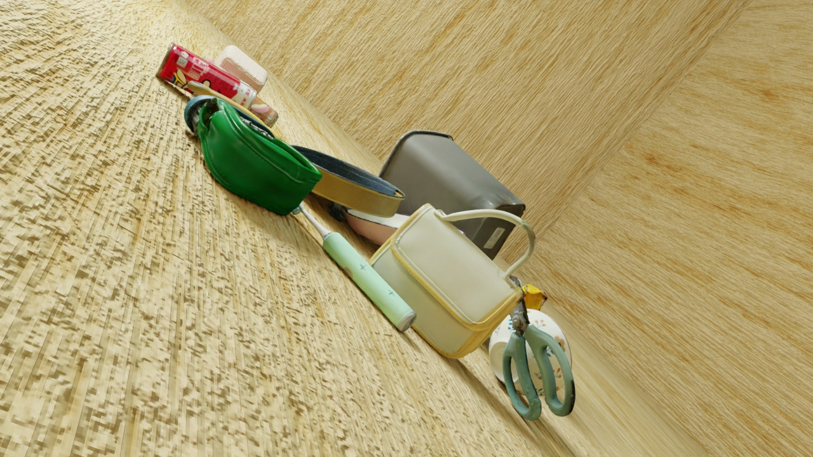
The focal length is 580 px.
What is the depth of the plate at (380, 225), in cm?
92.3
